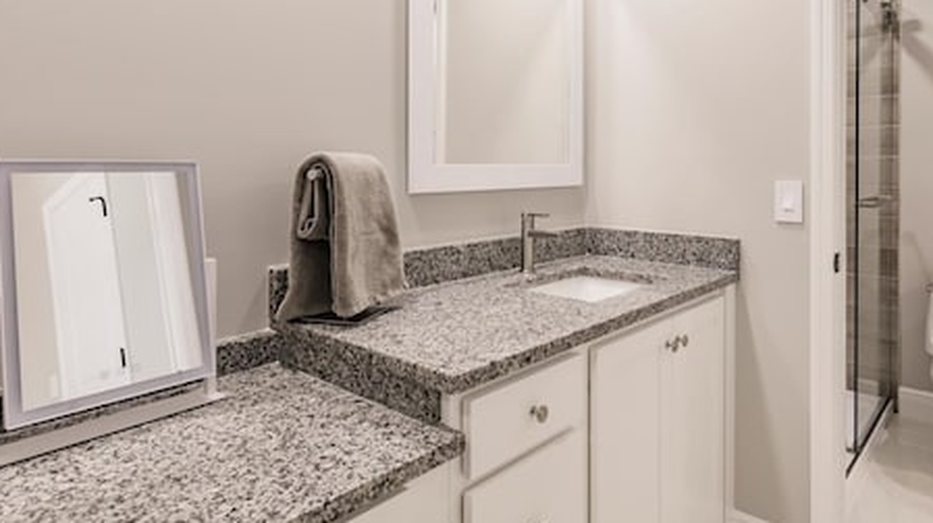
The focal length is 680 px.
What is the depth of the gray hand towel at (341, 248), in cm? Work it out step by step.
Edges: (341, 152), (341, 319)
True span ≈ 35.7 cm
Apparent span = 319 - 152 = 167 px
Depth = focal length · true span / apparent span = 680 · 35.7 / 167 = 145.4 cm
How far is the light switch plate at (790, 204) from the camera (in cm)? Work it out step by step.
Edges: (788, 179), (788, 224)
True span ≈ 12.8 cm
Apparent span = 224 - 179 = 45 px
Depth = focal length · true span / apparent span = 680 · 12.8 / 45 = 193.4 cm
